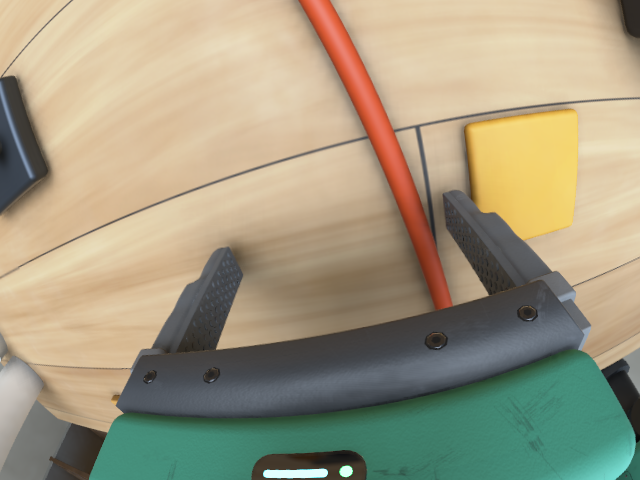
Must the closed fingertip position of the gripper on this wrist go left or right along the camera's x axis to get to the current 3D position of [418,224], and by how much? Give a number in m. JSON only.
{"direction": "right", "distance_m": 0.041}

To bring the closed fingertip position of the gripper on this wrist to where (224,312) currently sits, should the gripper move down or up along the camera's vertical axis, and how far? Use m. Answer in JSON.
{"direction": "down", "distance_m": 0.035}

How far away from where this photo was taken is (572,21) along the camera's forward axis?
0.094 meters

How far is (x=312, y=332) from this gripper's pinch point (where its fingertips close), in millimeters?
83

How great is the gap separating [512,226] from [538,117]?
0.062 metres

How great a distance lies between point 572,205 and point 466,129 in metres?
0.089

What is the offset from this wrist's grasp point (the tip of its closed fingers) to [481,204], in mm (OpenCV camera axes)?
(76, -17, -9)

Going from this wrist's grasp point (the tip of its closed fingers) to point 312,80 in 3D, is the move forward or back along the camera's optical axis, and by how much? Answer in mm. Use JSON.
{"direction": "back", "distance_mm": 27}

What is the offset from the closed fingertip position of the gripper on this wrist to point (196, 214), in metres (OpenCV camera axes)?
(-0.077, -0.013, 0.008)

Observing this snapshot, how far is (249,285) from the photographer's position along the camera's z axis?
18.4cm

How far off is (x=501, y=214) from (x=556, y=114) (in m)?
0.064

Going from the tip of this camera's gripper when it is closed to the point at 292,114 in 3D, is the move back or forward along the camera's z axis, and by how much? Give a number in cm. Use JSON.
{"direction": "back", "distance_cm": 1.9}

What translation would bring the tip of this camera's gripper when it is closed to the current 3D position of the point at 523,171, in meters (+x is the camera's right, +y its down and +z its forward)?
(0.098, -0.034, -0.020)

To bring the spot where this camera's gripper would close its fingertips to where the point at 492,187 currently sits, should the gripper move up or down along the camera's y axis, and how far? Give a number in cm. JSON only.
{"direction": "up", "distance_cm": 2.5}

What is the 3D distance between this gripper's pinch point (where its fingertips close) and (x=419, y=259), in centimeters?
4.8

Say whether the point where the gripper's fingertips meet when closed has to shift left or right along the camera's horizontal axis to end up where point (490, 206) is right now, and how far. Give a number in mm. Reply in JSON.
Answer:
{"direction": "right", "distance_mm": 82}

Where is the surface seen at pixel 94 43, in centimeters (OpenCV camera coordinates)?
(-12.2, -10.6, 10.9)

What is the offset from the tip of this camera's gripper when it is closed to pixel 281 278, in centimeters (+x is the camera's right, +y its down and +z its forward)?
(-3.1, 2.5, 2.8)

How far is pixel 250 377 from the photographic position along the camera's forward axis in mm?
61

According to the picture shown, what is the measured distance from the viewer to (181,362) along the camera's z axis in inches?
2.75
